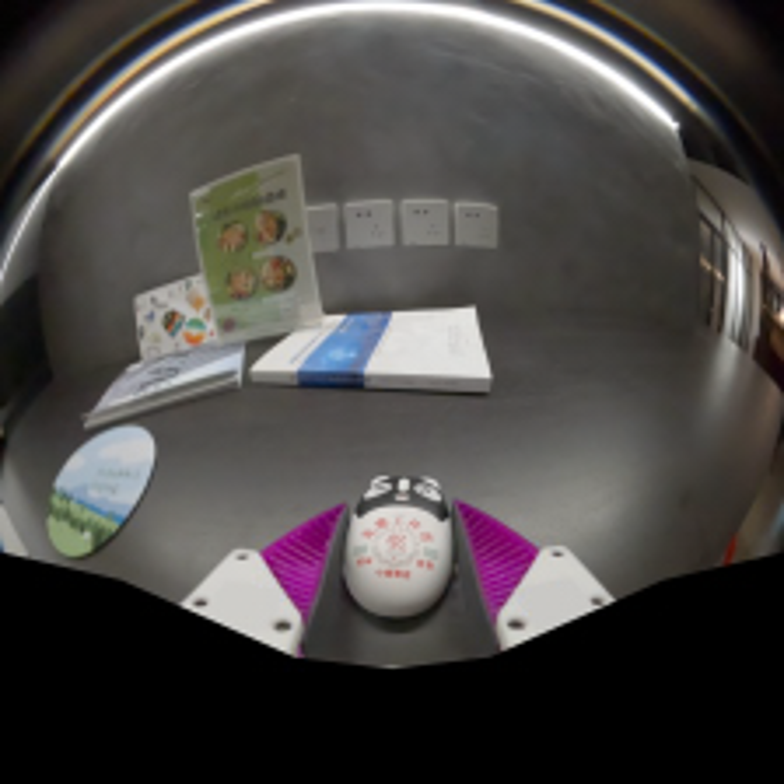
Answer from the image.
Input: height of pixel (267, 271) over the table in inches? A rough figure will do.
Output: About 5 inches.
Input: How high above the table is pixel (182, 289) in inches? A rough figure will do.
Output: About 5 inches.
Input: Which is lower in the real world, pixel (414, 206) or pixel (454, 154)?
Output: Pixel (414, 206).
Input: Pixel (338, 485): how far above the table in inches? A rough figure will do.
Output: About 0 inches.
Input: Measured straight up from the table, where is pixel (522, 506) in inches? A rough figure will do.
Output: About 0 inches.
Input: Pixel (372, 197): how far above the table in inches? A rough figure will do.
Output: About 10 inches.
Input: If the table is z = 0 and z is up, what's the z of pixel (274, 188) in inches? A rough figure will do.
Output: About 11 inches.
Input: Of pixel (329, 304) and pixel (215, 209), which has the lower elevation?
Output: Pixel (329, 304).
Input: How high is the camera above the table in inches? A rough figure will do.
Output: About 7 inches.
